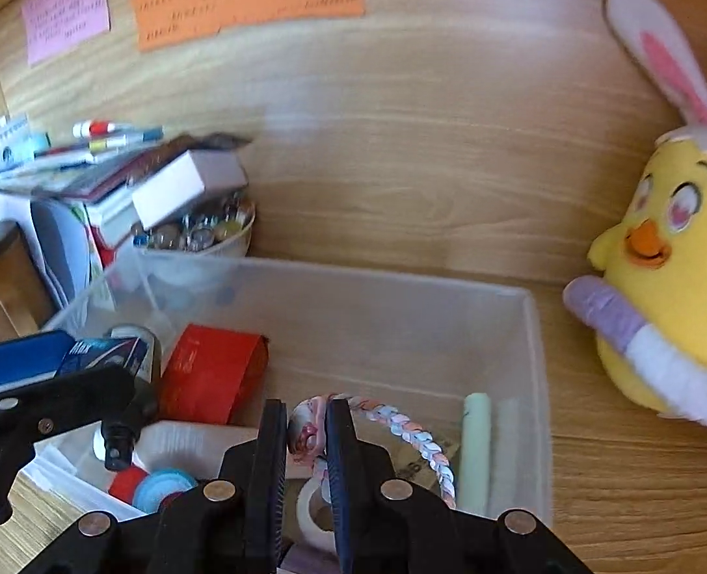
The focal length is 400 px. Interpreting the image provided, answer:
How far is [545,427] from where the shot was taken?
0.132 metres

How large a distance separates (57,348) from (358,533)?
0.153 m

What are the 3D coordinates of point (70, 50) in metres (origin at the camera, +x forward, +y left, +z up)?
(0.292, 0.285, 0.262)

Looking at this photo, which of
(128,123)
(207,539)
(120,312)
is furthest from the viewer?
(128,123)

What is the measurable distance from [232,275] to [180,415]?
0.090 metres

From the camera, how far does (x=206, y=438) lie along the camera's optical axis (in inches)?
7.45

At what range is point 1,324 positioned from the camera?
21.2cm

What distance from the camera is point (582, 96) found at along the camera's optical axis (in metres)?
0.235

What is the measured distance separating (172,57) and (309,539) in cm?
37.3

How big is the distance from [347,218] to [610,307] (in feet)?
0.742

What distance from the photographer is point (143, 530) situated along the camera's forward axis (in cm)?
6.2

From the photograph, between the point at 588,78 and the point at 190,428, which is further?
the point at 588,78

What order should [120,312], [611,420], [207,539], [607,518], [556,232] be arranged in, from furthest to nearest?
[556,232]
[120,312]
[611,420]
[607,518]
[207,539]

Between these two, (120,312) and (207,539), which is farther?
(120,312)

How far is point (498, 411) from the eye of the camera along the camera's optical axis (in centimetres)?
20.5

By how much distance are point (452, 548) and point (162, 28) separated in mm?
395

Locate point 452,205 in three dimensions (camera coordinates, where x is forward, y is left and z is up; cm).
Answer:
(31.6, -8.1, 6.7)

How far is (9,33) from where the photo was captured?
276 mm

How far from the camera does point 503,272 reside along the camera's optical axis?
13.22 inches

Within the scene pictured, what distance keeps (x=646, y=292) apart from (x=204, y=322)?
281 millimetres

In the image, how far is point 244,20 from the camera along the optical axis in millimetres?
262

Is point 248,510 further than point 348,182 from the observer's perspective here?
No

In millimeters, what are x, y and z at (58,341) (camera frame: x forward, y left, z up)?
(142, 130, -23)
